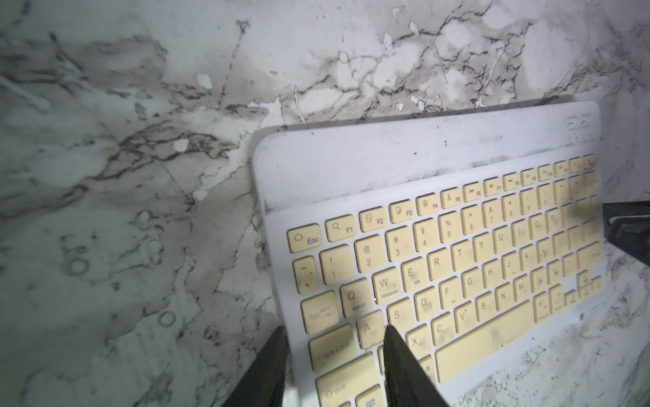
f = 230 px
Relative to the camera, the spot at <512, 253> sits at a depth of 13.2 centimetres.
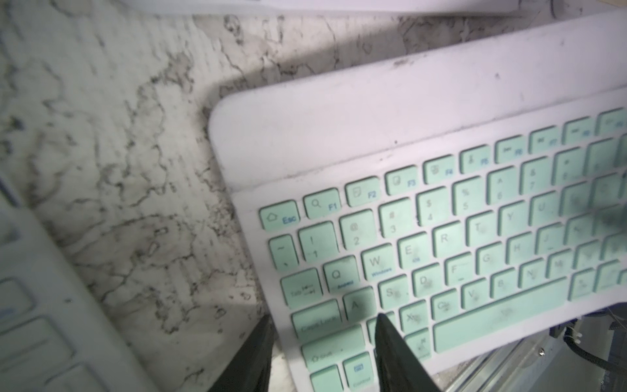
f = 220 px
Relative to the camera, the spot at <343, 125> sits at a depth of 7.6 centimetres.
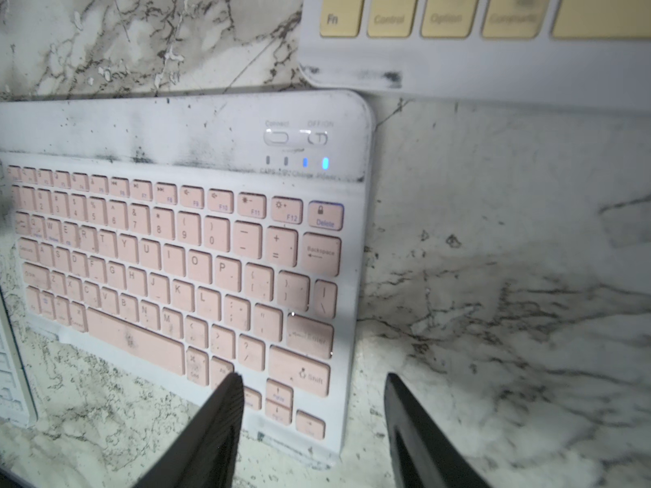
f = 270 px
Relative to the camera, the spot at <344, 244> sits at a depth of 11.1 centimetres.
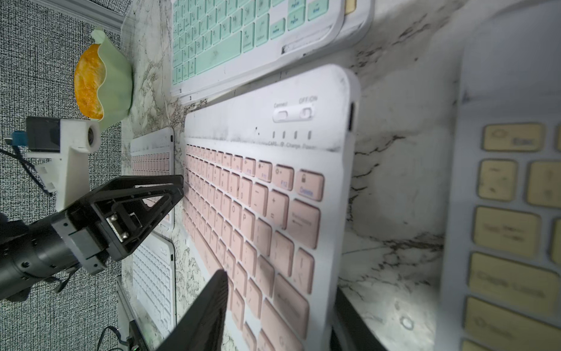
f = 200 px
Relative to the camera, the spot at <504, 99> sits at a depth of 8.0 centimetres.
